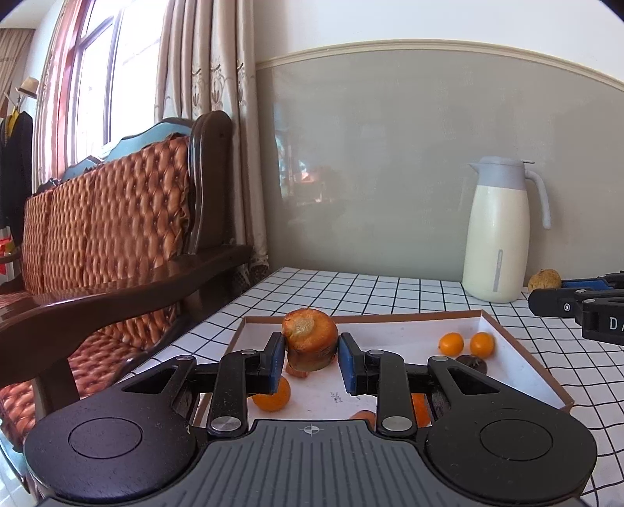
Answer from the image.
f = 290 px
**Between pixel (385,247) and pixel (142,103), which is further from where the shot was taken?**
Pixel (142,103).

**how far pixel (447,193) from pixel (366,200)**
7.7 inches.

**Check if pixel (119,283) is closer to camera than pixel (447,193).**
Yes.

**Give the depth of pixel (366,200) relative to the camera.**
26.6 inches.

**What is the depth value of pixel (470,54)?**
18.5 inches.

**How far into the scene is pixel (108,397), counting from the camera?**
2.4 inches.

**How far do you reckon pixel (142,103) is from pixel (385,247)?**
46.2 inches.

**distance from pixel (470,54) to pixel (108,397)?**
31.8 inches.

